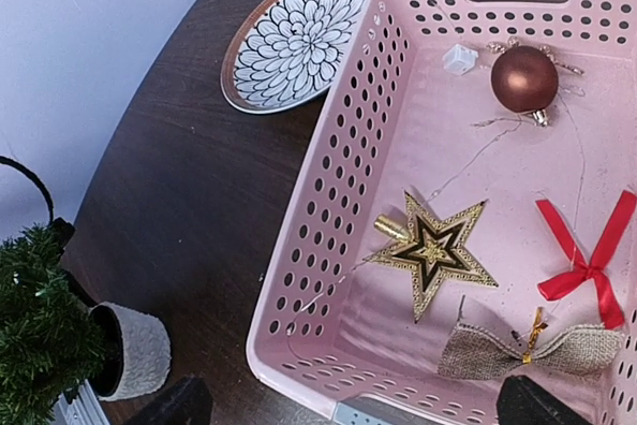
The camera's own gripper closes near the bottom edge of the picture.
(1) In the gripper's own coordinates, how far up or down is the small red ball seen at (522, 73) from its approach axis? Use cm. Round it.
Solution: It's 9 cm up in the gripper's frame.
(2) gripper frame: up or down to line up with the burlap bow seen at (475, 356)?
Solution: It's down.
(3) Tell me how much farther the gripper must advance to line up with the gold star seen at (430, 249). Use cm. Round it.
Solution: Looks like 15 cm.
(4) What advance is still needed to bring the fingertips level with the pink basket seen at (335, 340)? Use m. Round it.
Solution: About 0.13 m, forward only.
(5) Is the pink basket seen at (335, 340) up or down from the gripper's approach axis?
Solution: Shift down.
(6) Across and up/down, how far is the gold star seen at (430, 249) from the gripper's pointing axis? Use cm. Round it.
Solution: The gripper should go 5 cm right and 4 cm down.
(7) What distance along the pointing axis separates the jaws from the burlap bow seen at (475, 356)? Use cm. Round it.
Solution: Close to 9 cm.
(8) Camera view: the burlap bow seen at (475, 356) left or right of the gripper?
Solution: My answer: right.
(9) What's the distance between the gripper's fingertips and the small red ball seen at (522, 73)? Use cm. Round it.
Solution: 22 cm, roughly.
